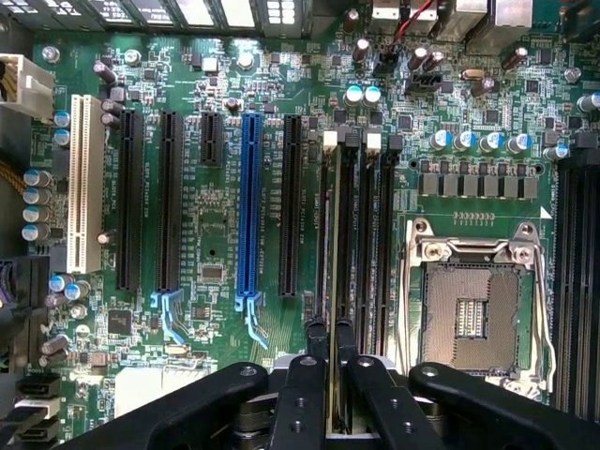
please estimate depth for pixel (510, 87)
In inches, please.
7.6 inches

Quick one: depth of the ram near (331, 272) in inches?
7.4 inches

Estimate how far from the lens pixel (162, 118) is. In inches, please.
7.1 inches

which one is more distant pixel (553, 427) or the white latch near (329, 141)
the white latch near (329, 141)

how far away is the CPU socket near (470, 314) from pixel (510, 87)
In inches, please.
4.8 inches

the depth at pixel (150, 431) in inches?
2.9 inches

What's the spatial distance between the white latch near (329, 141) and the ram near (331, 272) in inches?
2.6 inches

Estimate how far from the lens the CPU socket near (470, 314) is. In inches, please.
7.5 inches

